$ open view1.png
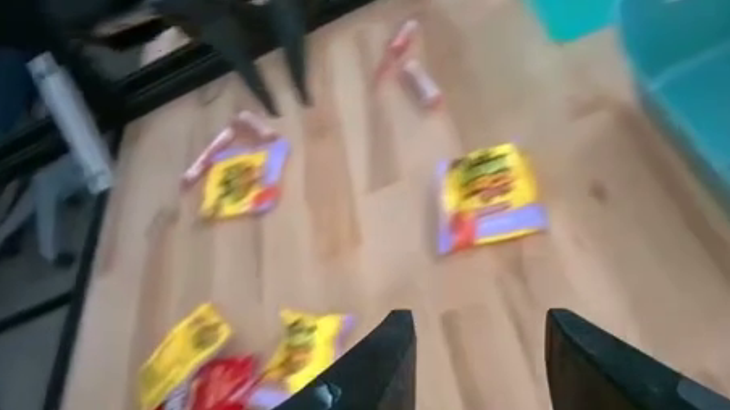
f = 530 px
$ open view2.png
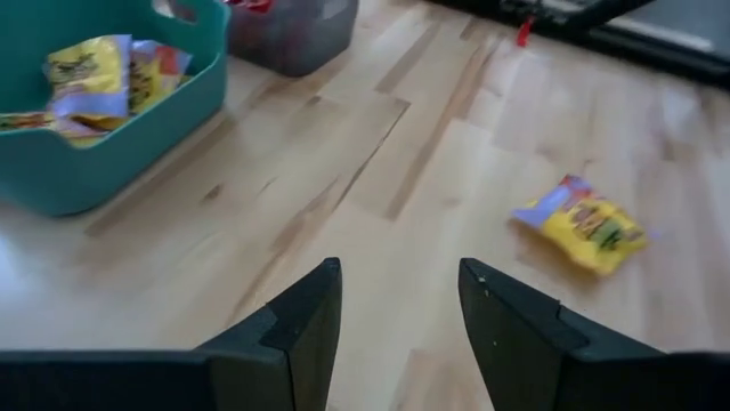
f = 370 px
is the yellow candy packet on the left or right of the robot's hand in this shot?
right
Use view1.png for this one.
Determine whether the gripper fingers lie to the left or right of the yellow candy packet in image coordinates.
right
